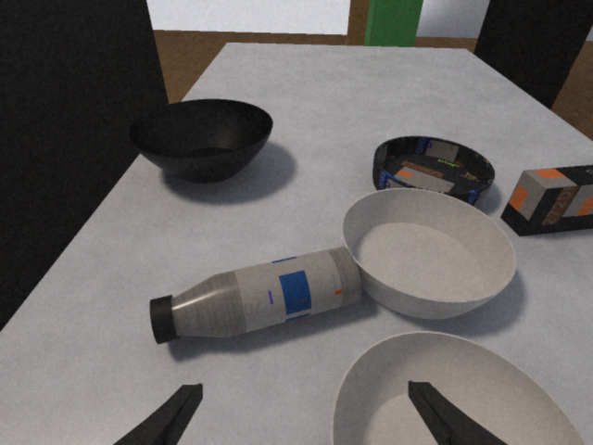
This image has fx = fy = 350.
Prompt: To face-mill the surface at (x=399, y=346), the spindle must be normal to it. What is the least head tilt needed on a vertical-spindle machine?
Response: 77°

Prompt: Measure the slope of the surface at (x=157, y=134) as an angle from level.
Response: 53°

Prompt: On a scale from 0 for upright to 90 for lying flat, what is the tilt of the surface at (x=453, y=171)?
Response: 90°

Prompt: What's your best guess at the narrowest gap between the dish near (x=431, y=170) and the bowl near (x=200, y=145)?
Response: 12.0 cm

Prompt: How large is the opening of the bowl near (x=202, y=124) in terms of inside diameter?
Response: 15.8 cm

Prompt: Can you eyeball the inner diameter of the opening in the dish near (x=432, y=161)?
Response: 12.2 cm

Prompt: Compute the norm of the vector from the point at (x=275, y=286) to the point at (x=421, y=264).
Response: 14.2 cm

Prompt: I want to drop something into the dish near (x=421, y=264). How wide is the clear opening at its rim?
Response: 13.3 cm

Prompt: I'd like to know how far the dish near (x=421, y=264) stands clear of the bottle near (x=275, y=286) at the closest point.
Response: 0.3 cm

